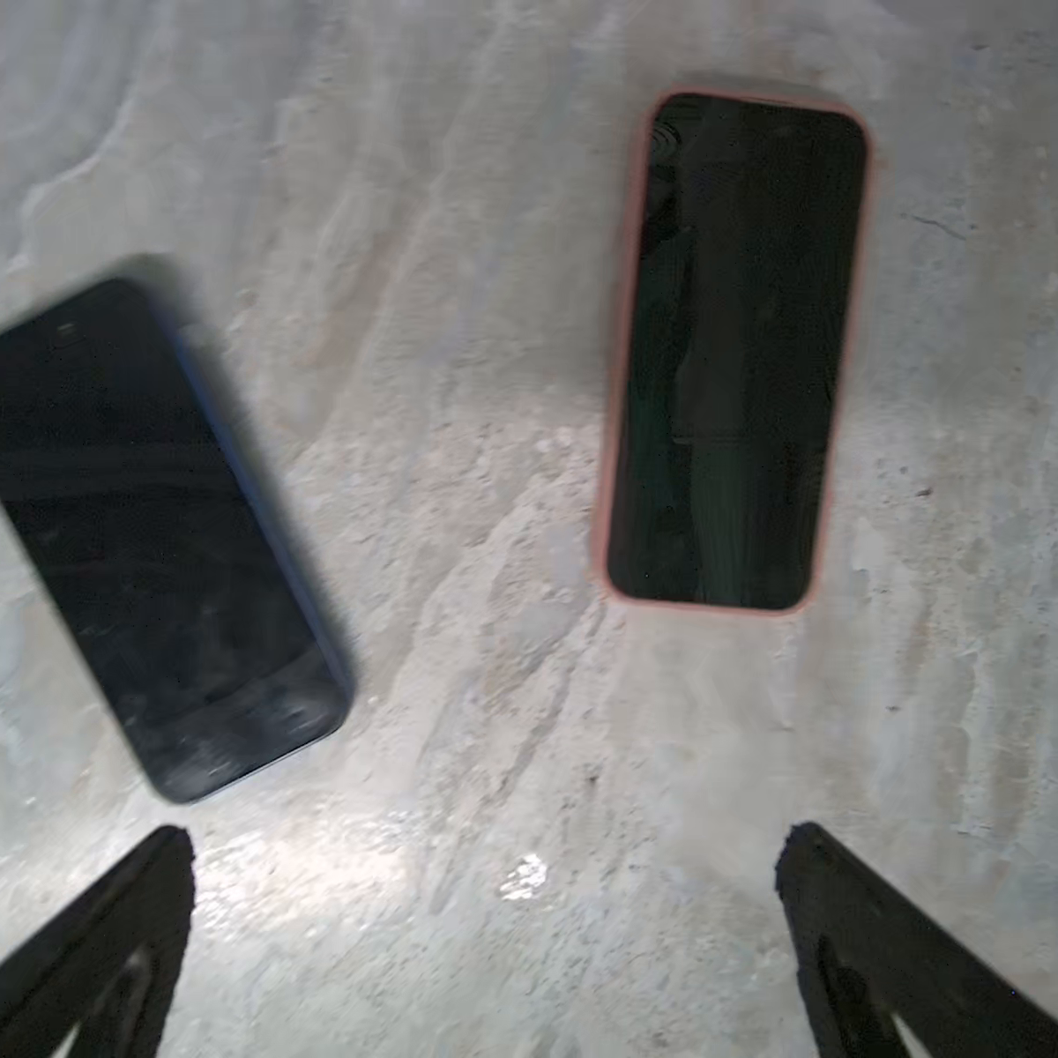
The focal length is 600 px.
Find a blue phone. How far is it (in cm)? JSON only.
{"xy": [149, 542], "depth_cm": 18.5}
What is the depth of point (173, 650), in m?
0.188
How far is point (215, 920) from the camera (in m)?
0.202
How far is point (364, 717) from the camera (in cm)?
20.1
